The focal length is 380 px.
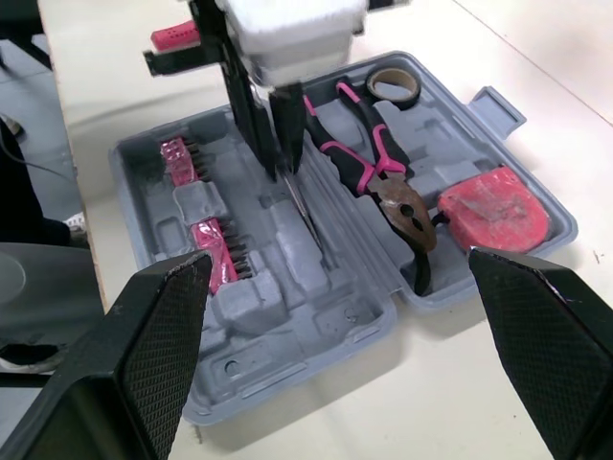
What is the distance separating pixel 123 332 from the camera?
0.06 meters

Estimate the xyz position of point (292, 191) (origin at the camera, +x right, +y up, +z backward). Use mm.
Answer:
(-10, 27, -244)

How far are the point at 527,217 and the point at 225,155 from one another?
0.658ft

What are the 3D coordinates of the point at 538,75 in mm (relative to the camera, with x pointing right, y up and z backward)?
(198, 135, -318)

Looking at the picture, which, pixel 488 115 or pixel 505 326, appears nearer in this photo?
pixel 505 326

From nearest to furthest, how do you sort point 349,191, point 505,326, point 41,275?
point 505,326 < point 349,191 < point 41,275

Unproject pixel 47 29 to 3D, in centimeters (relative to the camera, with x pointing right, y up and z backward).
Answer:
(-26.6, 20.7, -37.6)

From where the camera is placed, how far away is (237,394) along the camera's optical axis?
0.598 feet

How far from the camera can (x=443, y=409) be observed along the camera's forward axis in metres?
0.19

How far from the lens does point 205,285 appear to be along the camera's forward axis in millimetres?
98

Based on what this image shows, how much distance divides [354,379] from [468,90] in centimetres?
24.9

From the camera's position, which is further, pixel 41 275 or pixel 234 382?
pixel 41 275

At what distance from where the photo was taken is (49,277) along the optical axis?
0.36 metres

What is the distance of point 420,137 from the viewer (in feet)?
0.88

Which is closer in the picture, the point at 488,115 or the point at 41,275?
the point at 488,115

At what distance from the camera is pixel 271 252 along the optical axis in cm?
22.5

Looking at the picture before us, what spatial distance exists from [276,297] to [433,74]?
24.1 cm

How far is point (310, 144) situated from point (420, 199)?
8.4 cm

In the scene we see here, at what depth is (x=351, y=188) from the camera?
0.810 ft

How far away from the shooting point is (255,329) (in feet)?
0.67

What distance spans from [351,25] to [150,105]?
236mm

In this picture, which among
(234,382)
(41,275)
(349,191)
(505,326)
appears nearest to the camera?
(505,326)

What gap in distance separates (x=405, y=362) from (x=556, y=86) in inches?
10.65
